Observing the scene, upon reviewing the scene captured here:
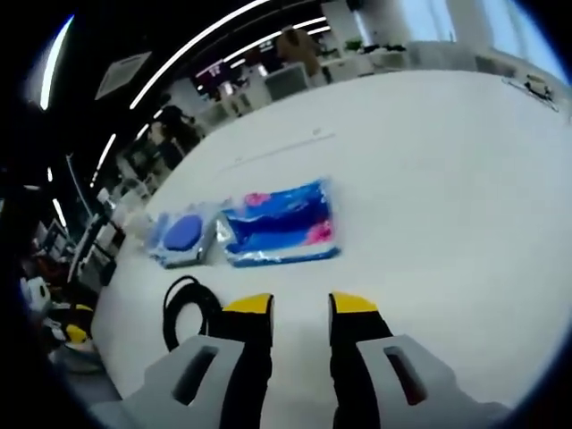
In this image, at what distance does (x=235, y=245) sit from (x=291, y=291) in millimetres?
89

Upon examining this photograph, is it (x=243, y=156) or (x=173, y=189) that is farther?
(x=173, y=189)

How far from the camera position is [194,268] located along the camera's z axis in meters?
0.23

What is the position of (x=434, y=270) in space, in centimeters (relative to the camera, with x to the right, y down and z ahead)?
(11.0, 4.7, 11.3)

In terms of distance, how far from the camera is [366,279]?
0.14 metres

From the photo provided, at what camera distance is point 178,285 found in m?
0.21

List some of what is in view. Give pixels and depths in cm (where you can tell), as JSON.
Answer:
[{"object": "blue pad packet", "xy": [181, 235], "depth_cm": 27.3}, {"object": "cable", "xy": [185, 309]}]

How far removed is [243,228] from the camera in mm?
212

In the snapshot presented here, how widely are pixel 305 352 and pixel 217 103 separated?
294.0 cm

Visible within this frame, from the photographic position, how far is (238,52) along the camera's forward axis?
246.8 cm

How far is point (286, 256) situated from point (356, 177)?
0.419 ft

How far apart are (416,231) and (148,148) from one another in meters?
4.68

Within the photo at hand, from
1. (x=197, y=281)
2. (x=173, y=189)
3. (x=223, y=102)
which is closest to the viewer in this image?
(x=197, y=281)

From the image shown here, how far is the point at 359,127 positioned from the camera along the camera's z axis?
1.035 ft

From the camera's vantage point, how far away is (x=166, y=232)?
30.8cm

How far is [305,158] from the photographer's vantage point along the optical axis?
305mm

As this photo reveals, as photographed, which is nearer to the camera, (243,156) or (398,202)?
(398,202)

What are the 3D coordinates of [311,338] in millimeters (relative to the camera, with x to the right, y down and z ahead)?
(13, 97, 119)
